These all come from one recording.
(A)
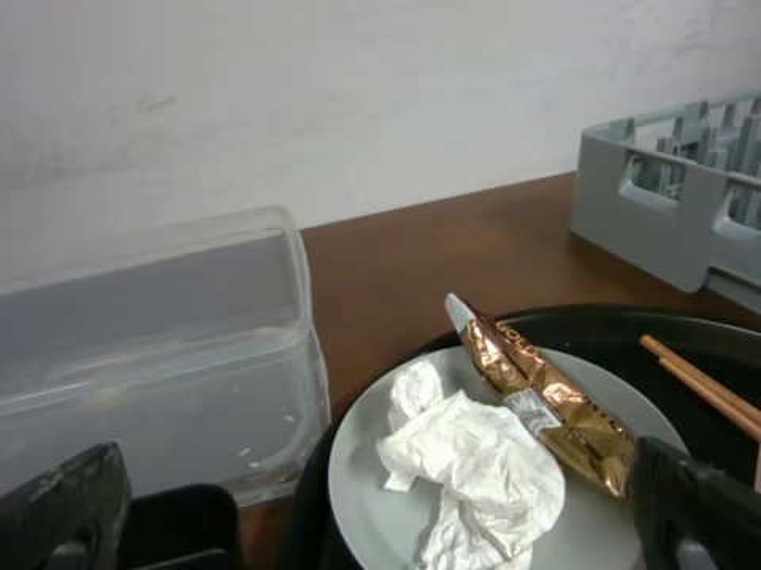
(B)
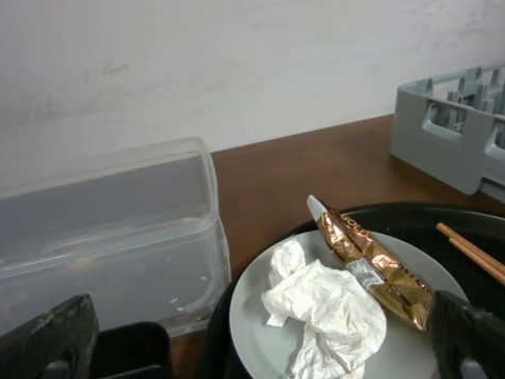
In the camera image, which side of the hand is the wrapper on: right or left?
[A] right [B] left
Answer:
A
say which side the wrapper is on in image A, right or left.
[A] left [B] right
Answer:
B
